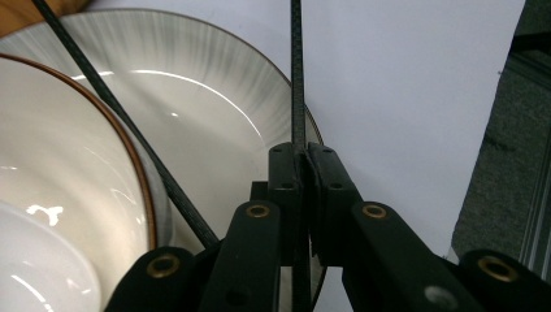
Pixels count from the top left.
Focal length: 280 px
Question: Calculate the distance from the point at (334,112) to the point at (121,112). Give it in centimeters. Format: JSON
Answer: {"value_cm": 11.1}

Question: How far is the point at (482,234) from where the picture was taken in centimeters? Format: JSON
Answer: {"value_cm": 79.2}

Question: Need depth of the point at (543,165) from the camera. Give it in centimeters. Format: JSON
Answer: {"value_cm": 86.3}

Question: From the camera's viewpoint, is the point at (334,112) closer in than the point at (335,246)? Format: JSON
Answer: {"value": false}

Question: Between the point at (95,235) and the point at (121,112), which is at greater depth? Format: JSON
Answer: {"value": "point at (121,112)"}

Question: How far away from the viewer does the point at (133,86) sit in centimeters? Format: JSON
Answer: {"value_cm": 14.5}

